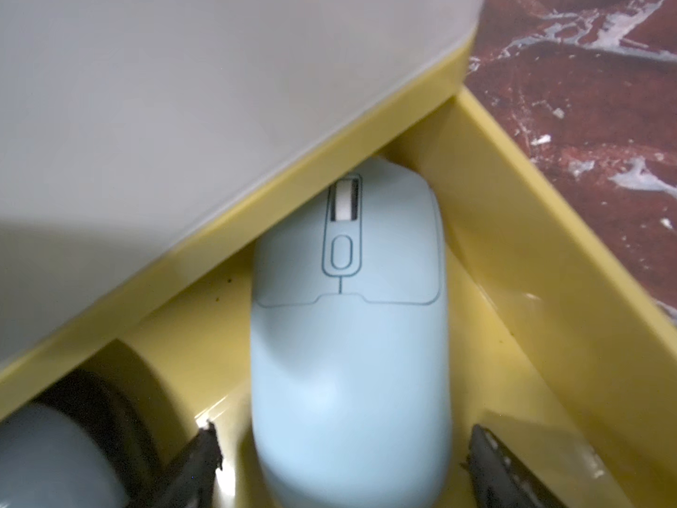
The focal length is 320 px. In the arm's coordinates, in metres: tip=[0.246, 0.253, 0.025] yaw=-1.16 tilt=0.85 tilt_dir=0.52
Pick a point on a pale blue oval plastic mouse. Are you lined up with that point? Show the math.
Pale blue oval plastic mouse: pixel (349, 359)
Spot straight below the gripper: (343, 446)
Offset right in the picture ~ 0.005 m
Offset up in the picture ~ 0.021 m
Picture right, in the arm's axes = (cos(yaw), sin(yaw)) = (cos(-1.16), sin(-1.16)) = (0.399, -0.917)
Picture up, in the arm's axes = (-sin(yaw), cos(yaw)) = (0.917, 0.399)
Move = offset right * picture right + offset up * picture up = 0.005 * (0.399, -0.917) + 0.021 * (0.917, 0.399) = (0.021, 0.004) m
New position = tip + move = (0.246, 0.253) + (0.021, 0.004) = (0.267, 0.257) m
Length of the move = sqrt(0.021**2 + 0.004**2) = 0.021 m
Lined up (within 0.02 m)? 0.021 >= 0.02, so no
